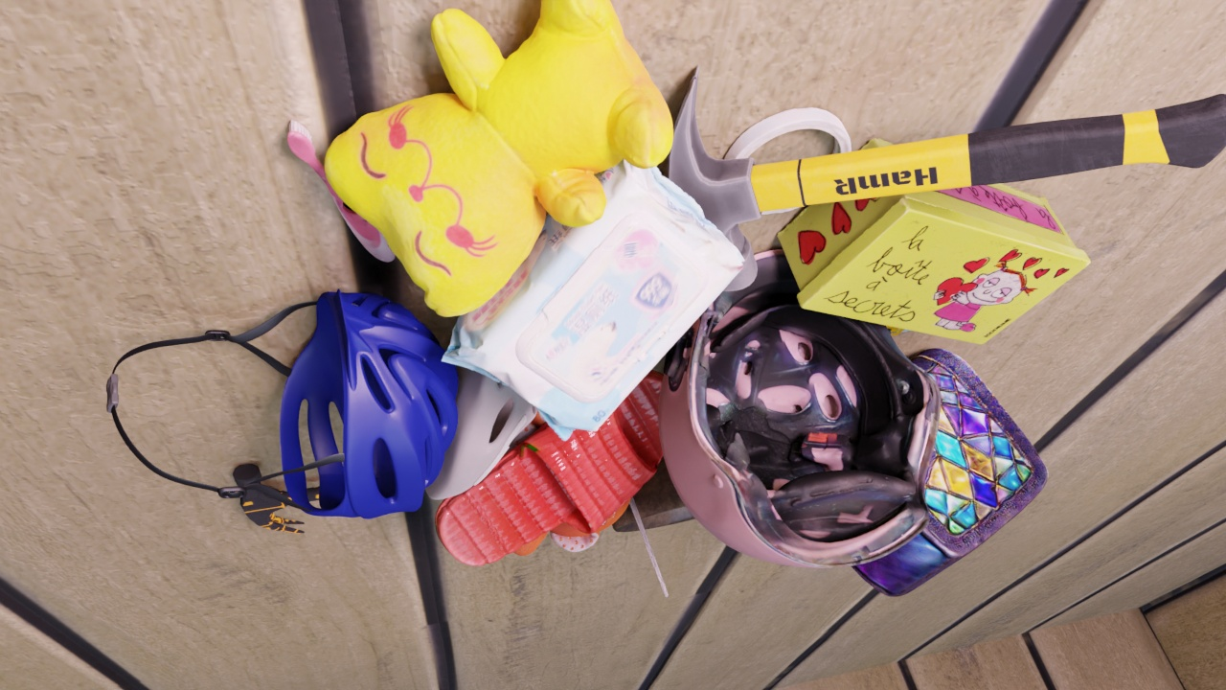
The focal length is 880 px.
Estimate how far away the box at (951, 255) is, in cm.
70.1
